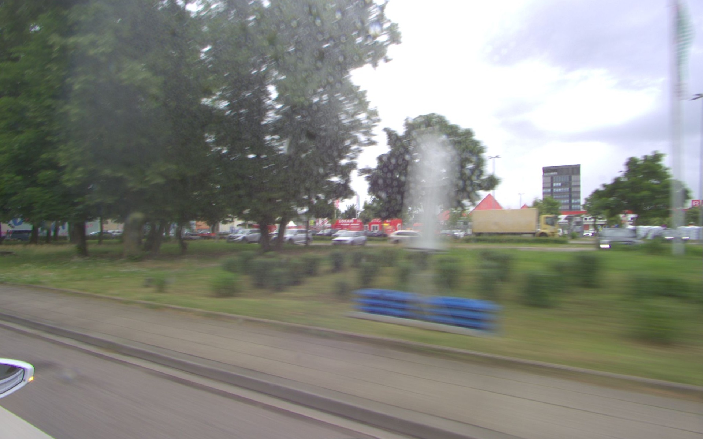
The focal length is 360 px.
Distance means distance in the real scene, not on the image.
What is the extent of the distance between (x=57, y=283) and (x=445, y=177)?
978 cm

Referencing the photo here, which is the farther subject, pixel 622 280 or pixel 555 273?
pixel 622 280

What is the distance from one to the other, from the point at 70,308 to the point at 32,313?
0.55 m

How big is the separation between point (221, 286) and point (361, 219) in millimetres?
57968

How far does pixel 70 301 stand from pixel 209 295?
2671 mm

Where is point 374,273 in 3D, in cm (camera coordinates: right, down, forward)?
(55, 113, 899)

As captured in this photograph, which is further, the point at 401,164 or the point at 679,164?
the point at 401,164

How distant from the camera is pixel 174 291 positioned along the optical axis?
27.2 ft

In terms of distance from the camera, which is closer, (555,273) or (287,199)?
(555,273)

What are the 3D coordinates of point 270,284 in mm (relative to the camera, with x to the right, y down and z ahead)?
(-2017, 1375, 8901)

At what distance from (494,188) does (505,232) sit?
18.4m

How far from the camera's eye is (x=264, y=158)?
66.5 feet

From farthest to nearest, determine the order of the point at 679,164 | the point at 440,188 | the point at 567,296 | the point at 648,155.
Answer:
1. the point at 648,155
2. the point at 679,164
3. the point at 567,296
4. the point at 440,188

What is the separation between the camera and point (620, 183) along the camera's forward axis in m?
32.1

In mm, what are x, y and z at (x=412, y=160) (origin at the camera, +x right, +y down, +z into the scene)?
(3649, -3800, 21529)

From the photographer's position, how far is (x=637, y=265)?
36.2 ft

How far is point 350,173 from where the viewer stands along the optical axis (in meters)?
27.7

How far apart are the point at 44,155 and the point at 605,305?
75.1 feet

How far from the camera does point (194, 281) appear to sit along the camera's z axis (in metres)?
10.9

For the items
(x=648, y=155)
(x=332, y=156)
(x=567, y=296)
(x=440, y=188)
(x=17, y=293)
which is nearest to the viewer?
(x=440, y=188)

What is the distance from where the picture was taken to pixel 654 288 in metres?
6.56

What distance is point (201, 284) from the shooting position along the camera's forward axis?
402 inches

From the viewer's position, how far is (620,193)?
31.7 meters
